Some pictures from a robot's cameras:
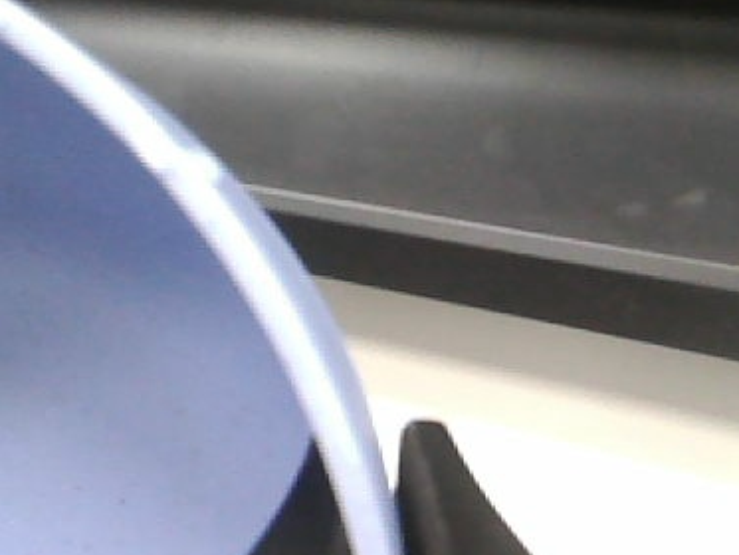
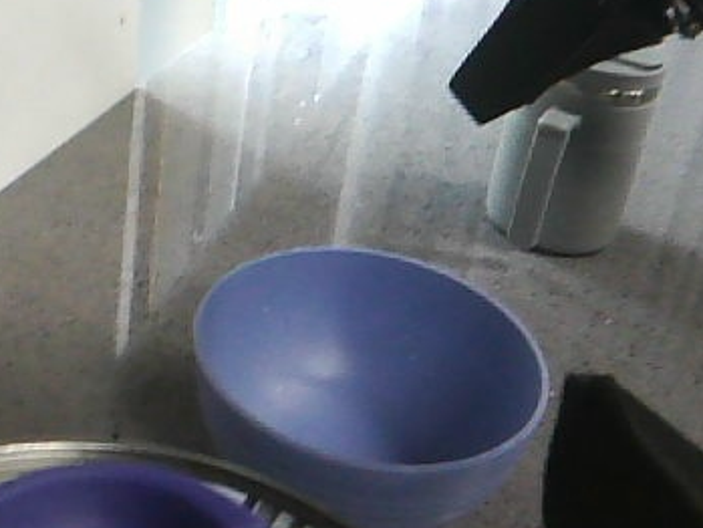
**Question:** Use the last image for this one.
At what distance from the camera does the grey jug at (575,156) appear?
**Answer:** It's 24.0 in away.

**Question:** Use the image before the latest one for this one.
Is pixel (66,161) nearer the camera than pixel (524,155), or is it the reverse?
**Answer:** Closer: pixel (66,161)

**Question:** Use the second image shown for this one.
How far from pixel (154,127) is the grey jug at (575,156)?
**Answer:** I'd say 11.6 in.

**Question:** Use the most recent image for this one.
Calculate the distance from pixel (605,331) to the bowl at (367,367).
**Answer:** Close to 6.7 in.

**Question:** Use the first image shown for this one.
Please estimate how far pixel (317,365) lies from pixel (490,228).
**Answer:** About 8.5 in, straight-line.

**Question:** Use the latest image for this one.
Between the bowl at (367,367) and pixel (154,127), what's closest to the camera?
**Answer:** The bowl at (367,367) sits closer.

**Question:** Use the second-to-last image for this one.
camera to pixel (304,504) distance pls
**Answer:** It's 3.7 in away.

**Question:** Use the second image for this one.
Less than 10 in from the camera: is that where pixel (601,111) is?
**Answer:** No.

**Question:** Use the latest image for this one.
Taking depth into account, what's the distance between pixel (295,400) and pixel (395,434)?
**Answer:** About 1.9 in.

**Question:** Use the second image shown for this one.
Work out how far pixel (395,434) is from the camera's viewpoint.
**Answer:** That's 18.2 in.

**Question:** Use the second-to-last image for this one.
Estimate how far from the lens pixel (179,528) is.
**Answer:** Its depth is about 5.9 in.

